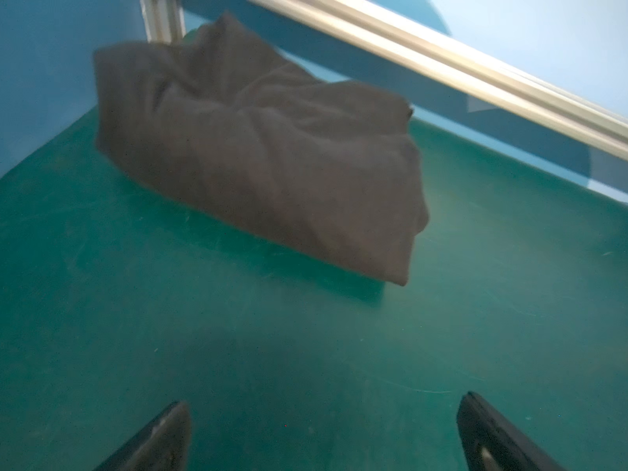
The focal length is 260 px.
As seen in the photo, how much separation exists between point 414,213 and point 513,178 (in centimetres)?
25.6

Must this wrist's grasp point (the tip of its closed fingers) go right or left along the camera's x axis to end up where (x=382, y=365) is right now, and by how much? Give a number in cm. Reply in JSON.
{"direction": "right", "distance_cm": 4.4}

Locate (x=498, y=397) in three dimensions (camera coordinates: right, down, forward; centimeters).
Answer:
(13.1, 10.7, 17.8)

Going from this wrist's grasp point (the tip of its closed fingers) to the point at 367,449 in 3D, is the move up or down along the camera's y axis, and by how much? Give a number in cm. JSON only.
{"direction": "down", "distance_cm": 5.9}

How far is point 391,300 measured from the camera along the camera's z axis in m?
0.199

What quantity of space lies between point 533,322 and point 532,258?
77mm

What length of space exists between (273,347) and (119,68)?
17.4cm

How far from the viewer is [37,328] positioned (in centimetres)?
14.0

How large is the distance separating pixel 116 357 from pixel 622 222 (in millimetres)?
580

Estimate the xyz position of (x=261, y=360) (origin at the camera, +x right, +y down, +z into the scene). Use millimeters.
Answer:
(-31, 70, 156)

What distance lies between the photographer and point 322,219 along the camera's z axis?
167 millimetres

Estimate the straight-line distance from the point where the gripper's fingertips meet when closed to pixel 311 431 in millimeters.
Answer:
69

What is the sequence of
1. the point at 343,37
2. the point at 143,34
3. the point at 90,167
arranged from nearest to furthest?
the point at 90,167, the point at 343,37, the point at 143,34

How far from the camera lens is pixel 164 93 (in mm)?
164

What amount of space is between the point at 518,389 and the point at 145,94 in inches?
12.09

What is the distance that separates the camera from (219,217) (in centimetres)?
17.4

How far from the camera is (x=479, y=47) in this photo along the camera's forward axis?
308mm

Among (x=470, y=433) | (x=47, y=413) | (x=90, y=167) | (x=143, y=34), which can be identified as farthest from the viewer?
(x=143, y=34)

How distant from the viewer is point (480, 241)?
261 millimetres

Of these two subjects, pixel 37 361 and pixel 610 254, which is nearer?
pixel 37 361

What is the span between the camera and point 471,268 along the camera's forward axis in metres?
0.238

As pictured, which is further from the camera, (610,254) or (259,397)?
(610,254)

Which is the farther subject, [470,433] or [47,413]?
[47,413]

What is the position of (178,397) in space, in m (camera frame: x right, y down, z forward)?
(-0.071, 0.080, 0.137)

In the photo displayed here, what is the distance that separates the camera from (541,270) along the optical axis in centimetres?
26.0

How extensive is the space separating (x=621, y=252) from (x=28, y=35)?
62.7cm

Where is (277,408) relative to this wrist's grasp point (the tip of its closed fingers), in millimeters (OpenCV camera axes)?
(-22, 36, 53)
